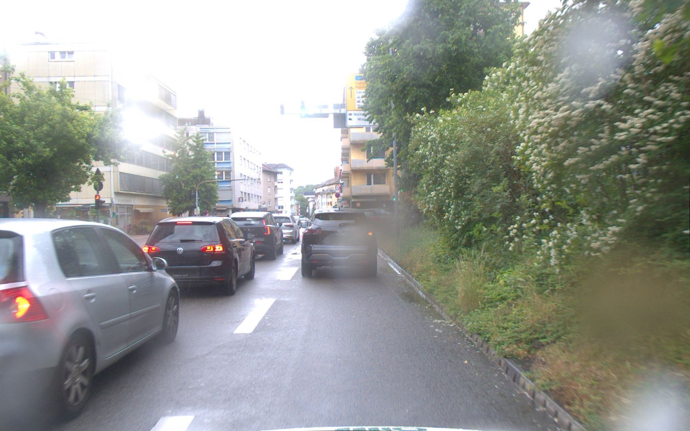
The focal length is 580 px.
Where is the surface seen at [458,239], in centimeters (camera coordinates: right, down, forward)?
(209, 50, 1125)

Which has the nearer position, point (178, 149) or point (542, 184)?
point (542, 184)

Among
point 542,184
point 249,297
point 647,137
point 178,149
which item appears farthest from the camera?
point 178,149

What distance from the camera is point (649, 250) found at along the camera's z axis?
5120 mm

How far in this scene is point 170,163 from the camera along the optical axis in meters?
74.5

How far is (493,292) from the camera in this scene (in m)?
7.35

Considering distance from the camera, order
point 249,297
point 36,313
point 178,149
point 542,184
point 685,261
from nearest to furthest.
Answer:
1. point 36,313
2. point 685,261
3. point 542,184
4. point 249,297
5. point 178,149

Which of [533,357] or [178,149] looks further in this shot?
[178,149]

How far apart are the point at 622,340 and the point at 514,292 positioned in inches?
107

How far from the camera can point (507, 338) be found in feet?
20.1

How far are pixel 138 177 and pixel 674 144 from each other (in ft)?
223

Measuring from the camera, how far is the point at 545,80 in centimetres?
657

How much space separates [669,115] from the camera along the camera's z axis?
4.58 metres

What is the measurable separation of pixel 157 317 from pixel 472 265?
16.3ft

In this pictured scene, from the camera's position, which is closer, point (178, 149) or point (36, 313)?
point (36, 313)

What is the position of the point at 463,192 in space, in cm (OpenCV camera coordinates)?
(214, -35, 1101)

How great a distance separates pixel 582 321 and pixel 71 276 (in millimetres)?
4153

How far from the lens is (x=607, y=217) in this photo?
5.21 metres

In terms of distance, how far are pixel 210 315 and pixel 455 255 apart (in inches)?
185

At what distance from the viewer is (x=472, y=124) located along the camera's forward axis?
9775 mm

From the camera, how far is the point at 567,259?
6.63 metres

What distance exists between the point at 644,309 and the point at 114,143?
2745 cm

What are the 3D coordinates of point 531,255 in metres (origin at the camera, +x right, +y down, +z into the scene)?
(2.53, 0.58, 8.12)
